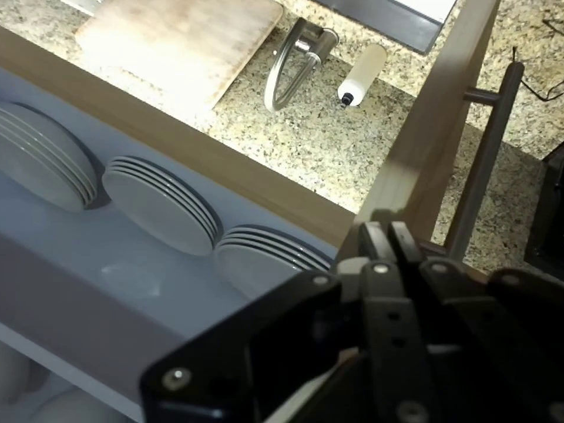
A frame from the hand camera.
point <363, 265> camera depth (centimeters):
13
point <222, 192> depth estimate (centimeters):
66
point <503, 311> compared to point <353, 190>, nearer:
point <503, 311>
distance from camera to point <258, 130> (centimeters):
103
